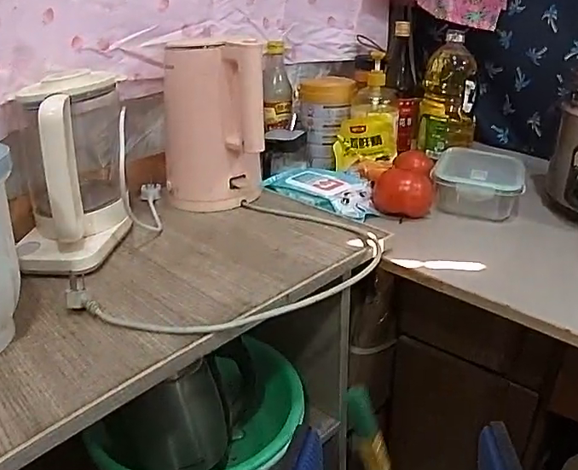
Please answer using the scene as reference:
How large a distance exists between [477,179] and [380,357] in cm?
35.5

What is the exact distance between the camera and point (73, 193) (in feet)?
1.91

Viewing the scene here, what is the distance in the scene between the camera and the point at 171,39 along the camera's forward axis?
2.603 ft

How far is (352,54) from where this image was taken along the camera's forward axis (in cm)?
107.2

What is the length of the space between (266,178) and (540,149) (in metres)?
0.66

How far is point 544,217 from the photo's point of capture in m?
0.81

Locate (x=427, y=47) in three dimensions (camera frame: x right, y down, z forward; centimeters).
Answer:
(26.7, -39.2, 100.7)

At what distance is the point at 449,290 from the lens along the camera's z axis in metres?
0.62

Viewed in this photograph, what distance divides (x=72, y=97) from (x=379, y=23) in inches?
28.71

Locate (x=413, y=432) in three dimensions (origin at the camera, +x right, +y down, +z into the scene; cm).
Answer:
(23.1, 37.6, 92.8)

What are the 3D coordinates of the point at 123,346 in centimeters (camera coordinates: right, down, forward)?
(-16.3, 10.1, 48.1)

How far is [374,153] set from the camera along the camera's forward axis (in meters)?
0.89

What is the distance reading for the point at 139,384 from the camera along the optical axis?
444mm

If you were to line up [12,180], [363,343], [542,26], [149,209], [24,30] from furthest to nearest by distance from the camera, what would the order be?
[542,26], [363,343], [149,209], [12,180], [24,30]

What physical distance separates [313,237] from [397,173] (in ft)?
0.66

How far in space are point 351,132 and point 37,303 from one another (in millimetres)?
575

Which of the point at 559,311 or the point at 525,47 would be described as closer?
the point at 559,311

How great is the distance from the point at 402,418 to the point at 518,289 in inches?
17.45

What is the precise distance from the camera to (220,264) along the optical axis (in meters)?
0.62

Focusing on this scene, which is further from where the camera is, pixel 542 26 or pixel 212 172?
pixel 542 26

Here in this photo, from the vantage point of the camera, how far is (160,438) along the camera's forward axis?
678 mm

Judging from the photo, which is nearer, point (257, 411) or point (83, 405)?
point (83, 405)

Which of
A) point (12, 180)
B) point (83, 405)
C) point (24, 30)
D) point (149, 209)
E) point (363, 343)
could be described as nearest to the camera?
point (83, 405)
